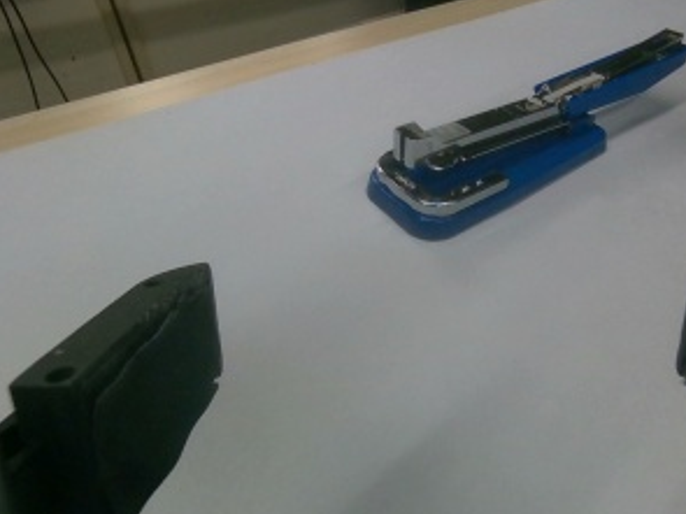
I want to know how far the spot at 273,154 is from the spot at 496,77. [cm]
Answer:
17
Which is farther away in this picture, the spot at 26,498 or the spot at 373,259?
Answer:
spot at 373,259
what depth is the spot at 529,254 at
[cm]
Answer:
21
Would you say the spot at 273,154 sits under 10 cm away from the camera? (yes/no)
Answer:
No
I'm wondering how far the spot at 419,96 is from the spot at 208,496. [cm]
Answer:
26
Of the spot at 496,77 and the spot at 208,496, which lies nearer to the camera?
Answer:
spot at 208,496
Depth to the spot at 419,96, please. [cm]
Answer:
33
